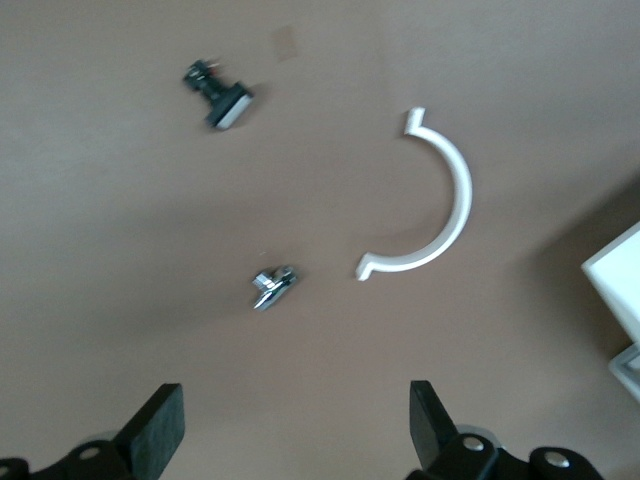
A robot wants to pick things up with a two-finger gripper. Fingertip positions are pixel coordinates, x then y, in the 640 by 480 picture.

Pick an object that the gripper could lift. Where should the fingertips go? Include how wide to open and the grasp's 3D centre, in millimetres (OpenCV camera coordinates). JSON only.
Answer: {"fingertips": [[442, 213], [468, 221]], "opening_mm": 33, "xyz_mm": [151, -30, 439]}

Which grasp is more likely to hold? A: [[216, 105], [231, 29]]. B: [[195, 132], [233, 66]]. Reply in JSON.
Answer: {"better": "B", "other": "finger_hits_object"}

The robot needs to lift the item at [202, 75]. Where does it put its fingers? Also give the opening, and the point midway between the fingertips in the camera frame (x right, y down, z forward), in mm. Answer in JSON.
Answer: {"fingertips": [[200, 116], [244, 76]], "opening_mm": 61, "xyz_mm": [-102, -149, 389]}

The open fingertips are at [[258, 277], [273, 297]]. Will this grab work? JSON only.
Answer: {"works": false, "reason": "too_narrow"}

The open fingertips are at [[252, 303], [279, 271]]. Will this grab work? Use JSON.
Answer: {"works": false, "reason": "finger_hits_object"}

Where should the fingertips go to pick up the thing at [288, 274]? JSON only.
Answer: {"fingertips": [[251, 267], [285, 300]]}

